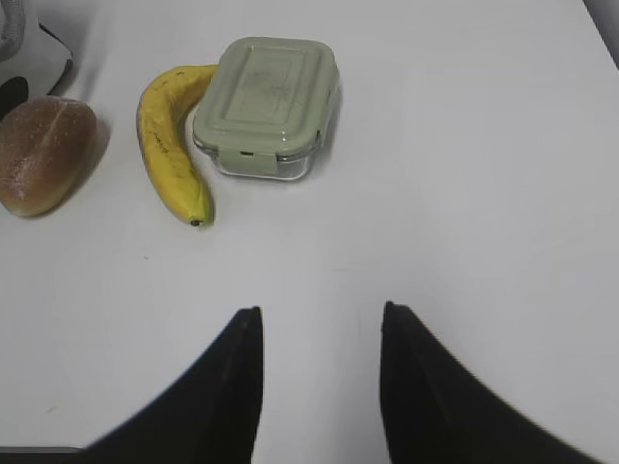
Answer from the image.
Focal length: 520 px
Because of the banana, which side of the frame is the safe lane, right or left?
Right.

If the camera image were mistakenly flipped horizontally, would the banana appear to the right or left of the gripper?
Right.

